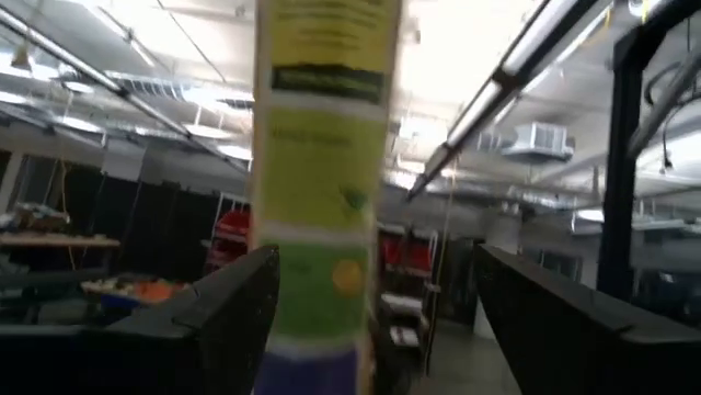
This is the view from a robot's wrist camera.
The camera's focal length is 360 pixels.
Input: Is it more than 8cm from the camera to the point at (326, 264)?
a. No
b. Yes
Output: b
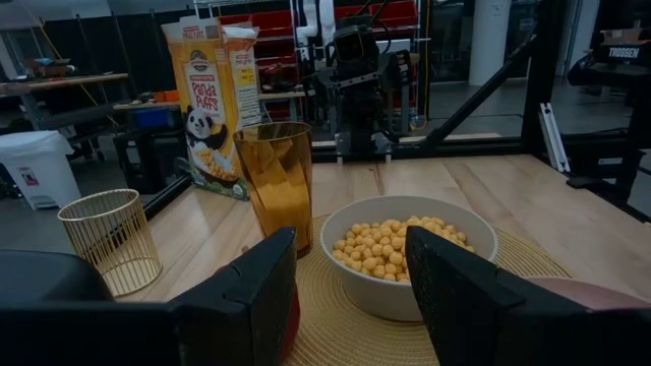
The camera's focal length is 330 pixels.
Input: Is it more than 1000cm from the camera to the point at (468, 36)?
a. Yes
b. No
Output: b
